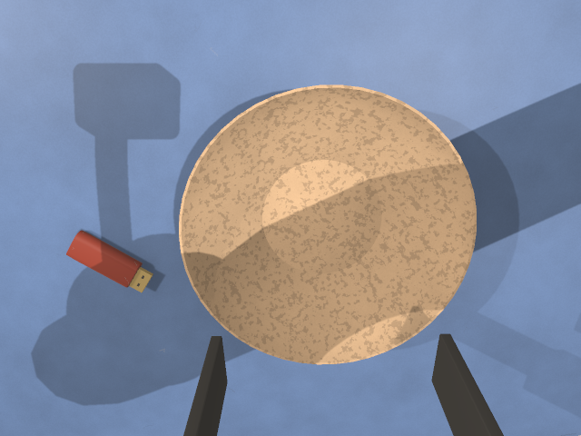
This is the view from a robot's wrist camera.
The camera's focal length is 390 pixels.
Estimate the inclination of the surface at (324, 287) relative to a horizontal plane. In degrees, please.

36 degrees.

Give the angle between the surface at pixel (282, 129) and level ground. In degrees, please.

41 degrees.

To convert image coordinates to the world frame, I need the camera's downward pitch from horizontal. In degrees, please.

72 degrees.

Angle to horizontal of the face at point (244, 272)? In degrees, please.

39 degrees.

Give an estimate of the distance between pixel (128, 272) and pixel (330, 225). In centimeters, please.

12.5 centimetres.

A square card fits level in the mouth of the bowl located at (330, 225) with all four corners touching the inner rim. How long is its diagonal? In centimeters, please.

14.8 centimetres.

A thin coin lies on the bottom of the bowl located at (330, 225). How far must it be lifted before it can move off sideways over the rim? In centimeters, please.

3.5 centimetres.

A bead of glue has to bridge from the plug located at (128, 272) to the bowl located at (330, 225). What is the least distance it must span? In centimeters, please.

4.6 centimetres.

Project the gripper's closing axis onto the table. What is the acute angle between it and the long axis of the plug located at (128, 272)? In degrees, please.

34 degrees.

